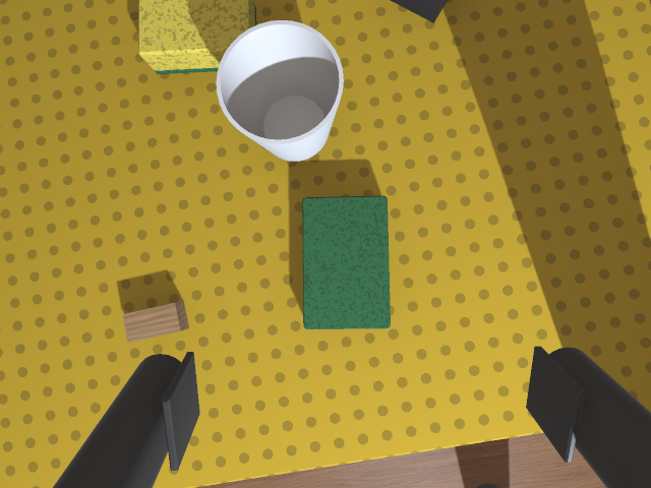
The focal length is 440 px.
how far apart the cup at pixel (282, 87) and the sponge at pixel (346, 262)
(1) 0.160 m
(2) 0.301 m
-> 1
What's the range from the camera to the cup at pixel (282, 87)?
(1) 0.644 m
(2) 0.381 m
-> 2
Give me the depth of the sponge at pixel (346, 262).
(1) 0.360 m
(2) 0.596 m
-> 1
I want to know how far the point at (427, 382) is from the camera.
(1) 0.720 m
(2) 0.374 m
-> 2
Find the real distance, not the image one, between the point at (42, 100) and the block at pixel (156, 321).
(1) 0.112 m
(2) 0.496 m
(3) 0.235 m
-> 3
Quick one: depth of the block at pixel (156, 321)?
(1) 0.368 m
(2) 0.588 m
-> 1
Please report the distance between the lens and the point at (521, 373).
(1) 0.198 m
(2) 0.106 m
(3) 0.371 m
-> 3
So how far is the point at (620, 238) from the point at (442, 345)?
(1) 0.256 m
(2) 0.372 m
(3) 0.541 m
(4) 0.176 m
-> 4
